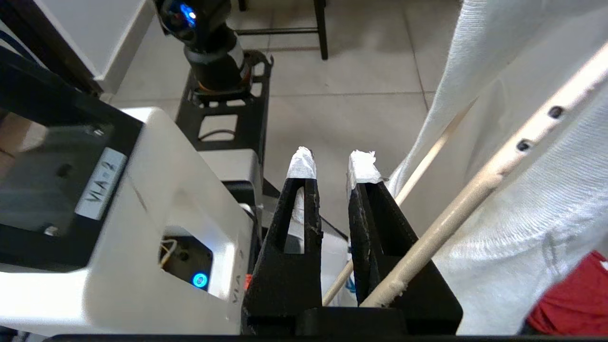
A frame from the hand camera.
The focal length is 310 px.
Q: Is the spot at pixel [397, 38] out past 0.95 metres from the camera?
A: Yes.
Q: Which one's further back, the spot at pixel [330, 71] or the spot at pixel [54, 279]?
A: spot at pixel [330, 71]
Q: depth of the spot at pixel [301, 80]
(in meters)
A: 1.141
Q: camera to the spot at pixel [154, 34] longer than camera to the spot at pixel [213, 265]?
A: Yes.
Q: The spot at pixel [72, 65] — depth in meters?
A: 1.080
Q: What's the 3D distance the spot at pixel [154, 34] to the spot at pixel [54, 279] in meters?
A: 1.490
